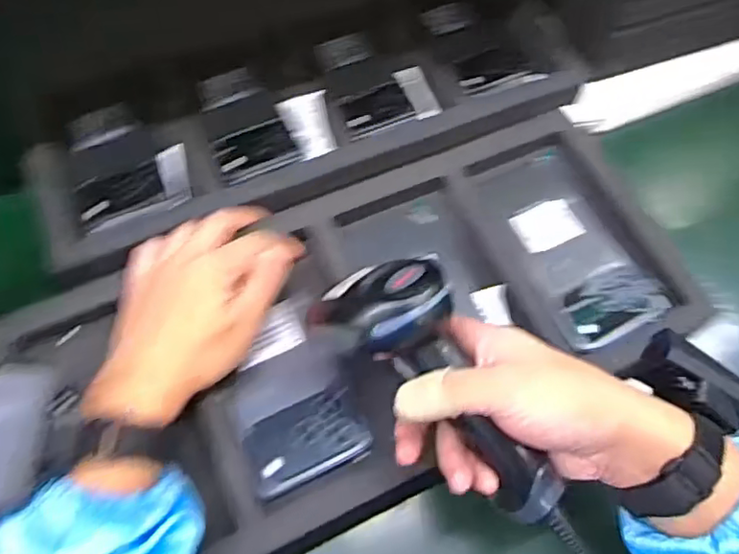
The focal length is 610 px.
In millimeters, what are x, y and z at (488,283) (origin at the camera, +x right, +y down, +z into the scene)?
(93, 4, 470)

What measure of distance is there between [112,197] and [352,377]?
0.817 feet

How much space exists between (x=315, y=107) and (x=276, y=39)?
0.275 feet

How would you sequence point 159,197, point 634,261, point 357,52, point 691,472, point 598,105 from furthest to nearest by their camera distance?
point 598,105 → point 357,52 → point 159,197 → point 634,261 → point 691,472

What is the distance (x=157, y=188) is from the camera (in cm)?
52.4

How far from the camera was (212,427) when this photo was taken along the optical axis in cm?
41.8

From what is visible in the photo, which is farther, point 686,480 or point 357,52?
point 357,52

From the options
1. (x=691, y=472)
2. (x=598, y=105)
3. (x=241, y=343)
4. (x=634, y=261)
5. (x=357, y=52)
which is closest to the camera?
(x=691, y=472)

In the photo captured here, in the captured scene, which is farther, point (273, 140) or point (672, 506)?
point (273, 140)

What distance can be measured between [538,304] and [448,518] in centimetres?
18.4

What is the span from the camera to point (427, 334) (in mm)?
336

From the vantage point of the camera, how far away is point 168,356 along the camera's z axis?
387 millimetres

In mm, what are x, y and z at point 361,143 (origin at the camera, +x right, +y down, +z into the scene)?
(-6, -118, 538)

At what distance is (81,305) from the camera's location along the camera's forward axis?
488 mm

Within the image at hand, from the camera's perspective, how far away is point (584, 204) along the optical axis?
489mm

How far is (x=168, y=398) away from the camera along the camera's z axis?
14.95 inches

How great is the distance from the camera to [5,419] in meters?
0.339

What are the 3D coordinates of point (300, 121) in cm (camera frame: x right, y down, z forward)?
(-6.0, -14.0, 54.9)

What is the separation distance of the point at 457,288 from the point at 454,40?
0.905ft

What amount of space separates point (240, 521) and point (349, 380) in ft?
0.354

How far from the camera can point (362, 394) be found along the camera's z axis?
1.386ft
